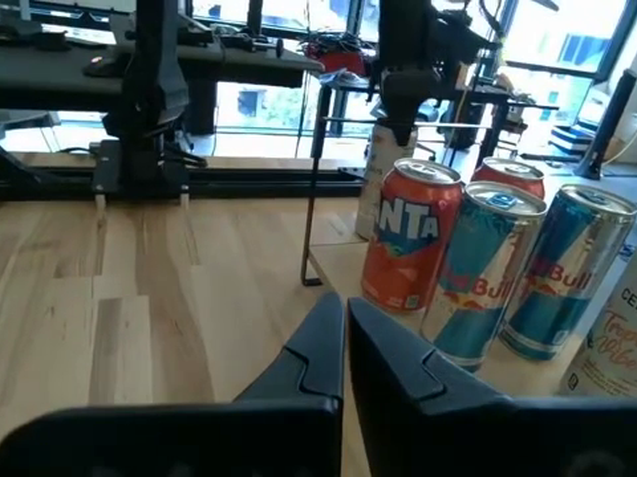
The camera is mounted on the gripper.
What distance is the spot at (498, 346) from the camera at in cm?

35.9

At what distance from the camera does the spot at (258, 175) appear in cm?

68.5

From this vantage point, how far off is the spot at (337, 180) in cm?

72.6

Estimate the extra distance from the camera to the spot at (243, 109) compared with the spot at (463, 333). Measure in cm.

320.1

